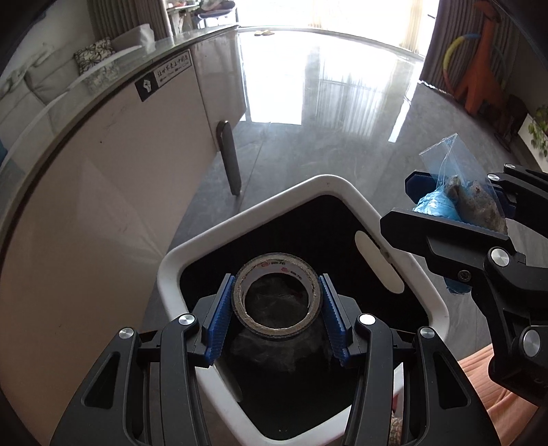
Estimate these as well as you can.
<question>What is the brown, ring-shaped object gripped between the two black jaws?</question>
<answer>A tape roll</answer>
<question>Roughly how much farther back than the spot at pixel (413,273) is the spot at pixel (194,71)? Tell me briefly.</question>
<answer>Around 7.9 centimeters deeper.</answer>
<question>Tell me the distance from the camera to the white-rimmed black bin at (192,246). Answer in a sentence.</question>
<answer>I'd estimate 17.0 centimeters.</answer>
<question>how far away is the brown cardboard tape roll at (278,271) from the camera in this shot
Tell me briefly.</question>
<answer>About 12.9 centimeters.</answer>
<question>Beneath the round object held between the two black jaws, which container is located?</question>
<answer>A white-rimmed black bin</answer>
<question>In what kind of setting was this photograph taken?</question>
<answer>An indoor room with a shiny grey floor</answer>
